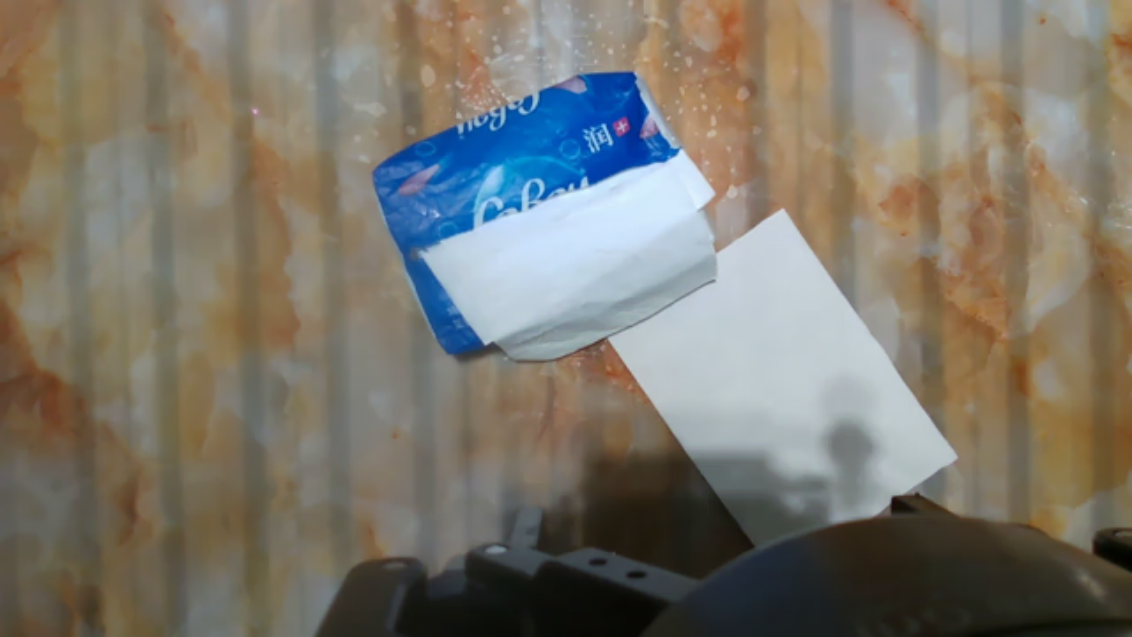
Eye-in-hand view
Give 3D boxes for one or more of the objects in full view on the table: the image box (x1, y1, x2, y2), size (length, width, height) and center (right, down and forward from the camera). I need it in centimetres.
- white paper sheet: [423, 152, 715, 361], [13.3, 7.1, 4.8], [1.0, -2.5, 40.3] cm
- blue tissue pack: [373, 73, 679, 354], [15.4, 9.1, 4.6], [-2.6, -6.7, 40.3] cm

